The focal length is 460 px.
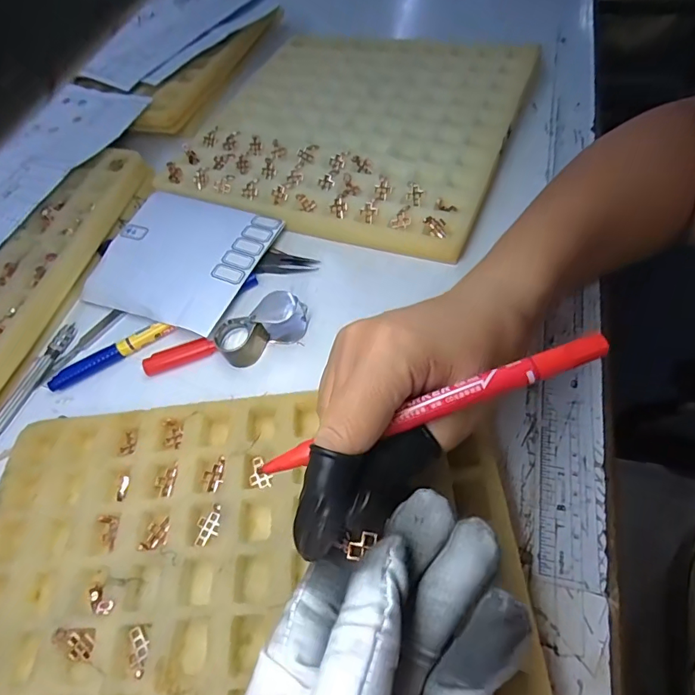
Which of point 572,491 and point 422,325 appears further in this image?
point 572,491

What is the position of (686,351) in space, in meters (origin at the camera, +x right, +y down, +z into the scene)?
(0.344, 0.004, 0.466)

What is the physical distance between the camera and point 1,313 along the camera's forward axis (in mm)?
299

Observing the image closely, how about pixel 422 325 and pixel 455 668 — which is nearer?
pixel 455 668

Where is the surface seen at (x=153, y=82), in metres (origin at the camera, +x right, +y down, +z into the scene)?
(-0.179, -0.244, 0.423)

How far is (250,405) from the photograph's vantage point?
10.00 inches

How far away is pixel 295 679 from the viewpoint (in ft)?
0.459

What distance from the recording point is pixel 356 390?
15.8 cm

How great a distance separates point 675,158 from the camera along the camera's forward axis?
0.251m

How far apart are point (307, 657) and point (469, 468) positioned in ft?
0.368

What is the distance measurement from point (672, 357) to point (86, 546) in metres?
0.533

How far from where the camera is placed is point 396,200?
33.1cm

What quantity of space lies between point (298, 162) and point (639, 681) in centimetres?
47.0

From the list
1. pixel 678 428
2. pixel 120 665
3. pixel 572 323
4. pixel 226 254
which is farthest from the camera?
pixel 678 428

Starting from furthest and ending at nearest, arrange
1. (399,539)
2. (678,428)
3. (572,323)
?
(678,428), (572,323), (399,539)

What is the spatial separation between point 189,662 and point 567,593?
6.54 inches

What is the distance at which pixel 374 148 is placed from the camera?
14.70 inches

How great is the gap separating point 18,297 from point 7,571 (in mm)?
174

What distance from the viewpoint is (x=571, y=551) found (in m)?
0.210

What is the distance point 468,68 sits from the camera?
0.410 meters

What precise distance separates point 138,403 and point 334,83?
0.345 metres

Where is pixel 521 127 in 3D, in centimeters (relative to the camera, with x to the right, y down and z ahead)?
(14.3, -18.1, 37.8)

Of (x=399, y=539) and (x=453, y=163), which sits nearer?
(x=399, y=539)
